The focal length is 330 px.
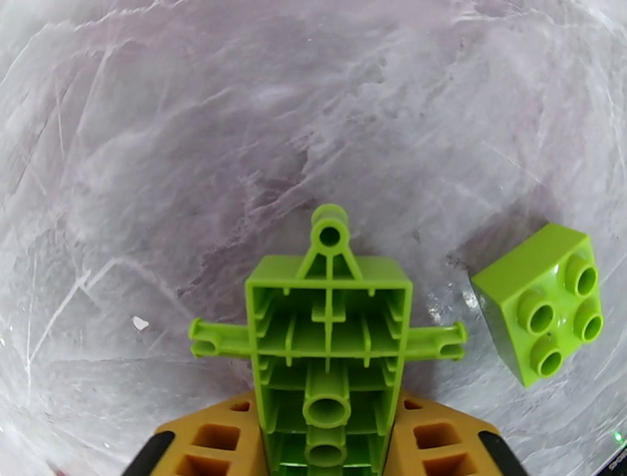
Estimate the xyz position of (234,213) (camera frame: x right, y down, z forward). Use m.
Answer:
(-0.021, -0.007, 0.080)

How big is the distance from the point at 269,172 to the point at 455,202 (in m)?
0.05

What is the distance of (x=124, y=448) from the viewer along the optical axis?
106mm

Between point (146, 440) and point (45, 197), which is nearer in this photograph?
point (45, 197)

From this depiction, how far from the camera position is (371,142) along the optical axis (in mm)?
75

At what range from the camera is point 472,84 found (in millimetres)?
71

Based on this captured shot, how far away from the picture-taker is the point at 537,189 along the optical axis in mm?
75

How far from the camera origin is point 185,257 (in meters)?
0.08

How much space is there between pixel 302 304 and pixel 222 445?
4.5cm

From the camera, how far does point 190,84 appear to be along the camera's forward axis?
0.07m

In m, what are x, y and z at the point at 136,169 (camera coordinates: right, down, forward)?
(-0.051, -0.020, 0.079)

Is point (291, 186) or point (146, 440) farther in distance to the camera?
point (146, 440)

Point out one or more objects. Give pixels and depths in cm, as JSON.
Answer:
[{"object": "green pronged lego", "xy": [328, 345], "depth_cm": 5.9}, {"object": "grey tabletop", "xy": [235, 117], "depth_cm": 7.5}, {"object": "green four-stud brick", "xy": [540, 309], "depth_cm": 6.3}]

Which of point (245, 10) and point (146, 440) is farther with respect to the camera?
point (146, 440)

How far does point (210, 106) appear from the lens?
0.245 feet

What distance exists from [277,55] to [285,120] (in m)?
0.02

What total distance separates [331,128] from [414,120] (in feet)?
0.07

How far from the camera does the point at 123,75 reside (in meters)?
0.07
